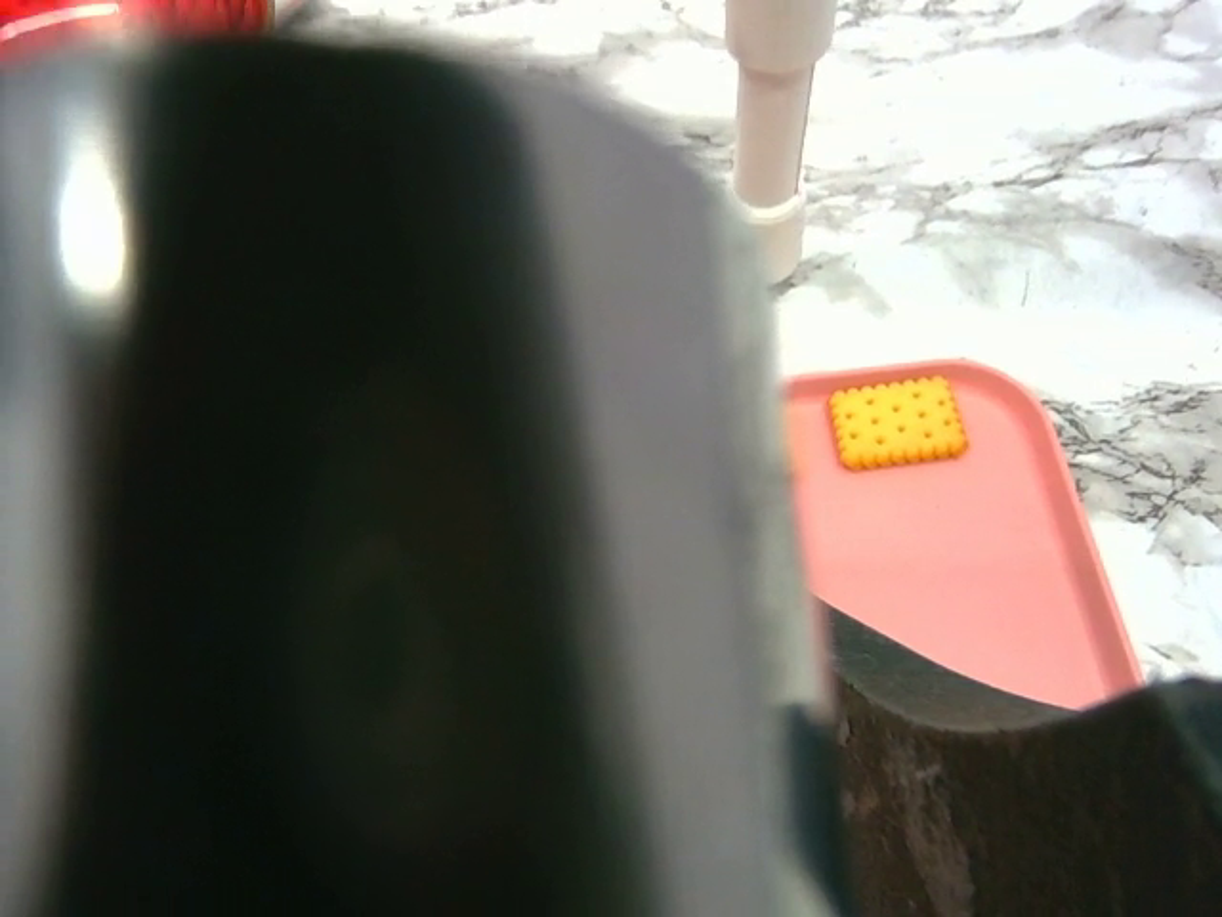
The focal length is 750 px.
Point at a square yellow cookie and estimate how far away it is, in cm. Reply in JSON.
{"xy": [898, 423], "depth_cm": 28.5}
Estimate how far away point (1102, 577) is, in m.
0.250
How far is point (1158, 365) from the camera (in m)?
0.292
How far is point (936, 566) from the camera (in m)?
0.267
